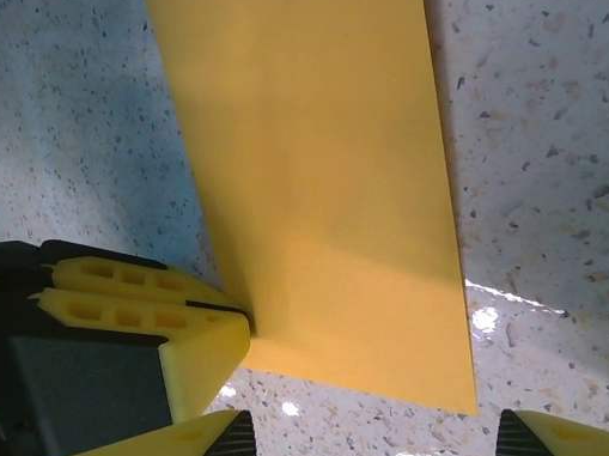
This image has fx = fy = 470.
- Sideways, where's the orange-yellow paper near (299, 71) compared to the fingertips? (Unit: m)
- Should be 0.020 m left.
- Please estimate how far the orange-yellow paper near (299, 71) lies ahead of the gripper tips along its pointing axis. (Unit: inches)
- Still 2.6 in.
